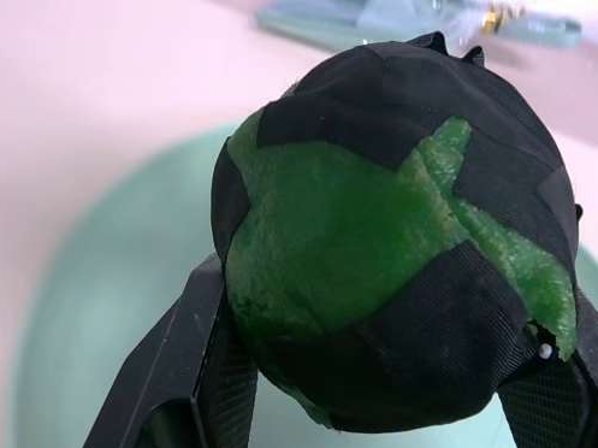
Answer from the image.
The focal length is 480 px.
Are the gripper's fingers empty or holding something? Holding something
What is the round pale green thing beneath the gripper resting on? A pale pink surface
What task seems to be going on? Picking up or placing an object
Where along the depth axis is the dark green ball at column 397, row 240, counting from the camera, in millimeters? About 58 mm.
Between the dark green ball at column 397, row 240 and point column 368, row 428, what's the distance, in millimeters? About 30 mm.
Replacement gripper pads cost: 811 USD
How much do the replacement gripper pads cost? 811 USD
